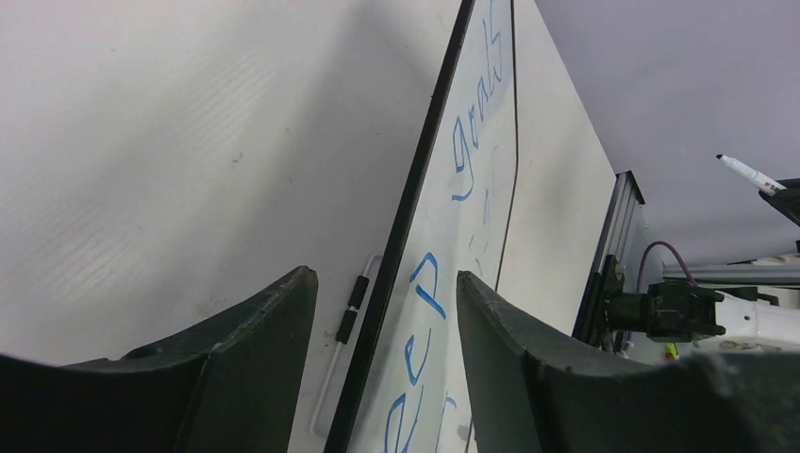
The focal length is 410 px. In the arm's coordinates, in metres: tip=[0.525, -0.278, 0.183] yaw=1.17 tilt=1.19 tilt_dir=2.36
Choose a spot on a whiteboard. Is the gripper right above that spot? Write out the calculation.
Whiteboard: pixel (404, 405)
Spot straight below the gripper: (383, 277)
Offset right in the image ~ 0.027 m
Offset up in the image ~ -0.051 m
Image right, in the arm's axes = (cos(yaw), sin(yaw)) = (cos(1.17), sin(1.17)) = (0.390, 0.921)
Image up, in the arm's axes = (-sin(yaw), cos(yaw)) = (-0.921, 0.390)
Move = offset right * image right + offset up * image up = 0.027 * (0.390, 0.921) + (-0.051) * (-0.921, 0.390) = (0.058, 0.005) m
Goal = tip + move = (0.525, -0.278) + (0.058, 0.005) = (0.583, -0.273) m
Length of the move = sqrt(0.058**2 + 0.005**2) = 0.058 m
Lined up (within 0.02 m)? 0.058 >= 0.02, so no
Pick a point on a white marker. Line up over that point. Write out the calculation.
White marker: pixel (759, 179)
Spot straight below the gripper: (383, 277)
Offset right in the image ~ 0.309 m
Offset up in the image ~ 0.083 m
Image right, in the arm's axes = (cos(yaw), sin(yaw)) = (cos(1.17), sin(1.17)) = (0.390, 0.921)
Image up, in the arm's axes = (-sin(yaw), cos(yaw)) = (-0.921, 0.390)
Move = offset right * image right + offset up * image up = 0.309 * (0.390, 0.921) + 0.083 * (-0.921, 0.390) = (0.044, 0.317) m
Goal = tip + move = (0.525, -0.278) + (0.044, 0.317) = (0.569, 0.039) m
Length of the move = sqrt(0.044**2 + 0.317**2) = 0.320 m
Lined up before the move (within 0.02 m)? 0.320 >= 0.02, so no
